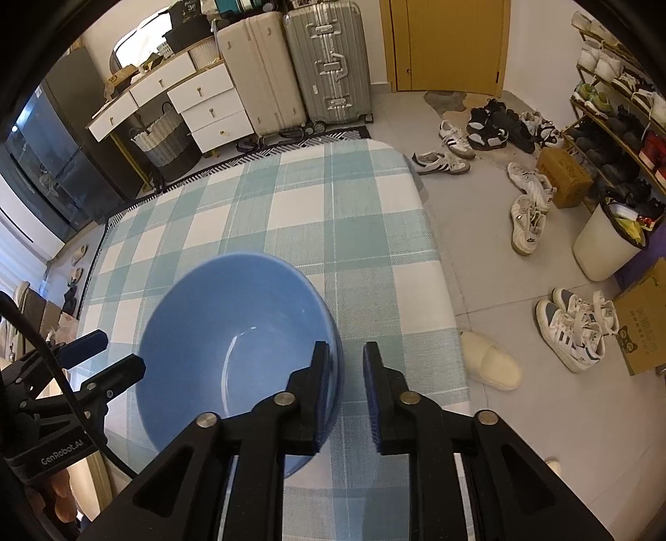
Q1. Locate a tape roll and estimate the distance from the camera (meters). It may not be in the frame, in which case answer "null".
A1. null

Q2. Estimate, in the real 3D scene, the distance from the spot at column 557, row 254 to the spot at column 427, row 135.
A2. Approx. 0.941 m.

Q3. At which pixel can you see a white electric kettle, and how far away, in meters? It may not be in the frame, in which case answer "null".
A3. null

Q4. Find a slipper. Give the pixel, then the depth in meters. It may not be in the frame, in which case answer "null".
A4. column 490, row 361, 0.628 m

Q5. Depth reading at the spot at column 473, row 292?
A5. Approx. 0.784 m.

